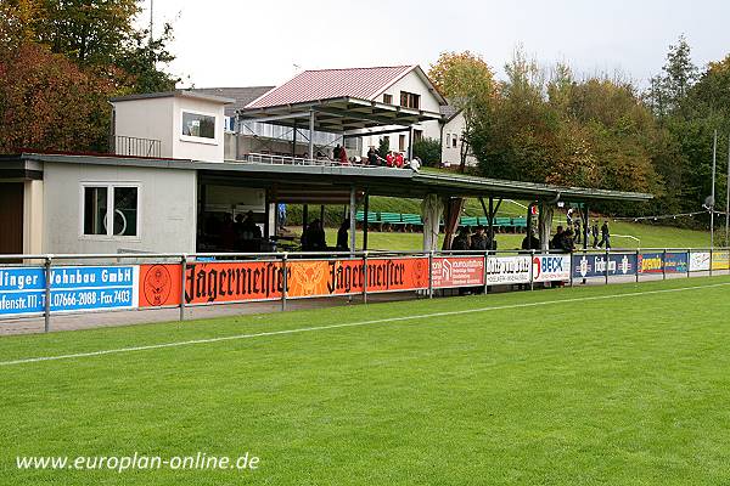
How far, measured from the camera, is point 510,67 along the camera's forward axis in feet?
258

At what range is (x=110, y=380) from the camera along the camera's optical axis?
9758 millimetres

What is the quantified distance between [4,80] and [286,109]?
12.3 m

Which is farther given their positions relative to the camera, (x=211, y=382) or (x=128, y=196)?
(x=128, y=196)

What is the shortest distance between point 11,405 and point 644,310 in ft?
48.1

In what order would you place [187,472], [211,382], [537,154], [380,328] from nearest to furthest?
[187,472] < [211,382] < [380,328] < [537,154]

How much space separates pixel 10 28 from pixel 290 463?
37029mm

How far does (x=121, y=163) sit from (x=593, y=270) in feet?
53.8

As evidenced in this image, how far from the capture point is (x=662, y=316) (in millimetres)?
18406

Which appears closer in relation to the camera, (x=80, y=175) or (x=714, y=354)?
(x=714, y=354)

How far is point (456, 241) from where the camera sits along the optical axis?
2653cm

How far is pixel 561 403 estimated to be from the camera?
8.95 m

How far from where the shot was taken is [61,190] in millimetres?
22328

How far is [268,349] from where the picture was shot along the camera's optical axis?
12562 millimetres

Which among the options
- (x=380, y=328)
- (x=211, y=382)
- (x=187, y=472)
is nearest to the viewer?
(x=187, y=472)

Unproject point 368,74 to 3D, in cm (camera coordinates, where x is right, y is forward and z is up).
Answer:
(13, 4109, 743)

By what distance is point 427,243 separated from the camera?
85.0ft

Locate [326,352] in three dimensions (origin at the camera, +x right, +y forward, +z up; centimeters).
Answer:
(-50, 1227, -145)

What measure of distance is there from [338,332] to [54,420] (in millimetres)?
7455

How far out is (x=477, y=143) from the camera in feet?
233

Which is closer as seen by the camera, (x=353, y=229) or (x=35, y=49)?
(x=353, y=229)

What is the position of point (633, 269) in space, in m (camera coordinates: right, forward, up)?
(9.49, 33.00, -0.93)

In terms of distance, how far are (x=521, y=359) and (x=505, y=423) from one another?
397 centimetres
